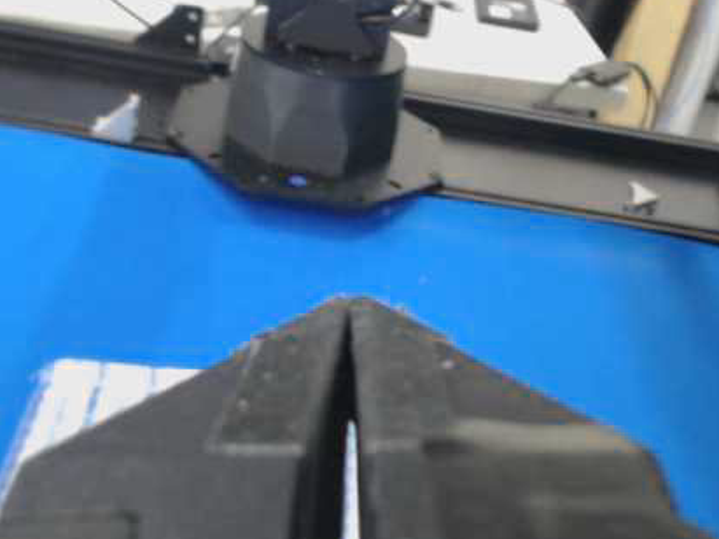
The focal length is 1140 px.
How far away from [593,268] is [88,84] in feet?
1.425

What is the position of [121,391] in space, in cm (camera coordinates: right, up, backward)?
(-12.0, -6.2, -57.4)

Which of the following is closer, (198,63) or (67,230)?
(67,230)

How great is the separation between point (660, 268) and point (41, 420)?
1.413ft

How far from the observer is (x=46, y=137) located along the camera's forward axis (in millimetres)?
810

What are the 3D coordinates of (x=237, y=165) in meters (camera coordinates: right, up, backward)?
(-0.083, 0.071, -0.773)

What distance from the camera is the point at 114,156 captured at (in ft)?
2.618

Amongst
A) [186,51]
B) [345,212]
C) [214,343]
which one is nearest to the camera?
[214,343]

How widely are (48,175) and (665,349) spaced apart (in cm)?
41.6

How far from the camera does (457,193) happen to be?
0.824 metres

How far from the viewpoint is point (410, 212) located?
2.603 feet

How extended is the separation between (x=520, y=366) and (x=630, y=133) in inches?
14.19

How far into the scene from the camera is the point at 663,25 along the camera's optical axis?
179.7cm

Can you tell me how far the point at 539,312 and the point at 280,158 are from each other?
0.203m

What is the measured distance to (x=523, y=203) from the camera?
82.8cm

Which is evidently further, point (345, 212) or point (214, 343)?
point (345, 212)

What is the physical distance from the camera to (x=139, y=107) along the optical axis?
88.7 centimetres

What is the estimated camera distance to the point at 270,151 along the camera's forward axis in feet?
2.509

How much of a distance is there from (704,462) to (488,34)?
67.7 centimetres

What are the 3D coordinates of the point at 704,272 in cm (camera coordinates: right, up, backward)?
(23.6, -0.2, -77.8)

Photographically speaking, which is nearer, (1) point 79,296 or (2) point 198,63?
(1) point 79,296

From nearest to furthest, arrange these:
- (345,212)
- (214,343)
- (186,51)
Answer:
1. (214,343)
2. (345,212)
3. (186,51)

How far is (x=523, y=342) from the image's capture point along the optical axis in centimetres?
67.3
